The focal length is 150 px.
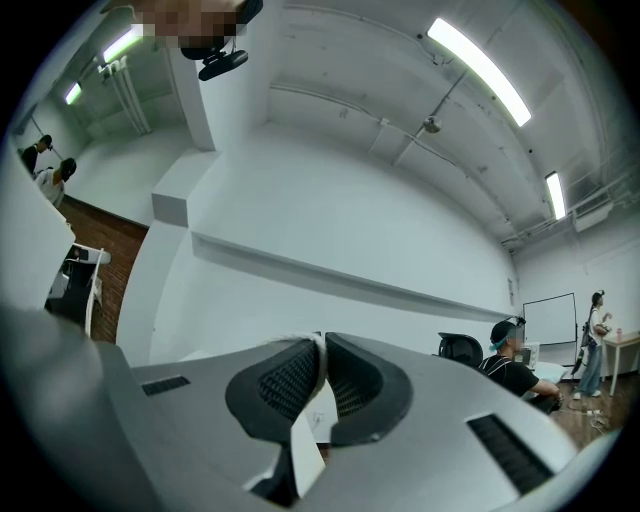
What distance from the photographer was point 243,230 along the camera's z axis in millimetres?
1018

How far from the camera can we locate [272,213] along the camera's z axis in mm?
1114

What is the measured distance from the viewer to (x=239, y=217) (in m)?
1.038

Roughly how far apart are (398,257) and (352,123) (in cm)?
157.1

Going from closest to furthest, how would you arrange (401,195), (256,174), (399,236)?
(256,174) < (399,236) < (401,195)

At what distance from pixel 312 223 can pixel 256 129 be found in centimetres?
143.7

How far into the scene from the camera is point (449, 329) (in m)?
1.384

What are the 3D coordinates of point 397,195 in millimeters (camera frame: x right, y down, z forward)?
(810, -703, 1532)

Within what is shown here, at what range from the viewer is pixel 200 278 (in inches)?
37.76

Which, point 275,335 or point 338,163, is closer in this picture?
point 275,335

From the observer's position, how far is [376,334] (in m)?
1.174

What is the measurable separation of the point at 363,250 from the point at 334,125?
60.08 inches

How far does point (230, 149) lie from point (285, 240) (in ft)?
3.584

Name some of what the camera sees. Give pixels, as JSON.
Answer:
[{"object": "string", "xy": [321, 351]}]

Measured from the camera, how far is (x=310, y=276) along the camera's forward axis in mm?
1186

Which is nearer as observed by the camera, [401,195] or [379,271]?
[379,271]

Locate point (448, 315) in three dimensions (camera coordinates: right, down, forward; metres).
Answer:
(1.461, 0.683, 1.435)

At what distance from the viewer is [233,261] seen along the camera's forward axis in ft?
3.500
